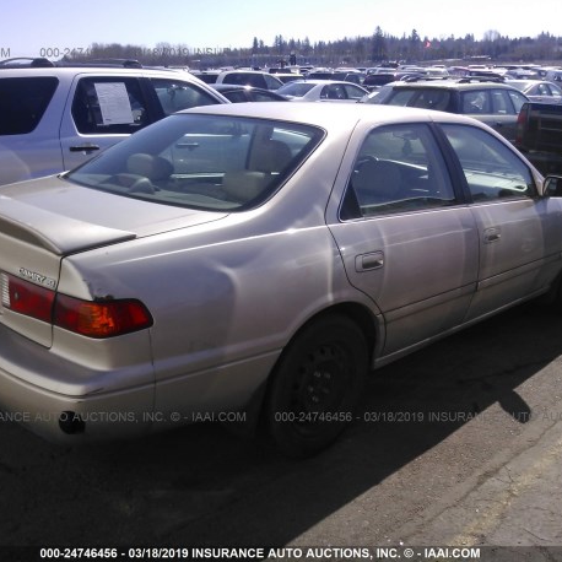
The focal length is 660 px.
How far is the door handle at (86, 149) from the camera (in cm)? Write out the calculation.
Opposite edges: (68, 148), (100, 148)
True span ≈ 28.6 cm
Span in pixels = 100 - 68 = 32 px
Distance = focal length × true span / span in pixels = 660 × 28.6 / 32 = 589.9 cm
